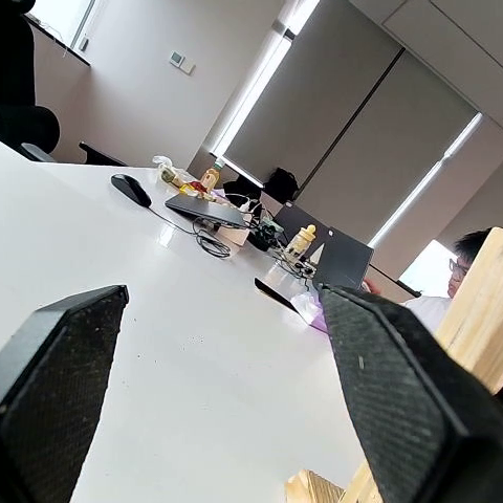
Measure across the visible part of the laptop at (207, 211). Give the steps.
Real size ≈ 23.6 cm
Endpoints: (167, 200), (244, 221)
Size in pixels = √((244 - 167)² + (221 - 200)²) = 80 px
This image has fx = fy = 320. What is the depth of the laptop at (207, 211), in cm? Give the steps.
Distance from the camera = focal length · real size / size in pixels = 320 · 23.6 / 80 = 94.4 cm
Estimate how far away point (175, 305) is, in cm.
39.8
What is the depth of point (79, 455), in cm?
7.2
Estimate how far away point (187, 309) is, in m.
0.410
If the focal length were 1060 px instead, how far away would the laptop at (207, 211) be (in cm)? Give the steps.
Distance from the camera = focal length · real size / size in pixels = 1060 · 23.6 / 80 = 312.7 cm
